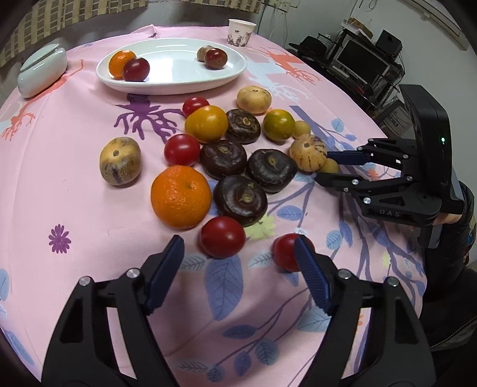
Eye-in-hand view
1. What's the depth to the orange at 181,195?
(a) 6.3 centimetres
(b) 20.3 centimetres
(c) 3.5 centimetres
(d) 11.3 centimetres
d
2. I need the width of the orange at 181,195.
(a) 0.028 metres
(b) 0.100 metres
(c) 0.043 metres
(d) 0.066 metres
c
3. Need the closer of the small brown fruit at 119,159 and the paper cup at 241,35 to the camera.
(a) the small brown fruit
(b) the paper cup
a
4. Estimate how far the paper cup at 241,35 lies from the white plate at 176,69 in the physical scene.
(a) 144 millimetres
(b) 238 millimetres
b
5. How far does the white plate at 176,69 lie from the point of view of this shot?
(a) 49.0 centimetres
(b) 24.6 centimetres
b
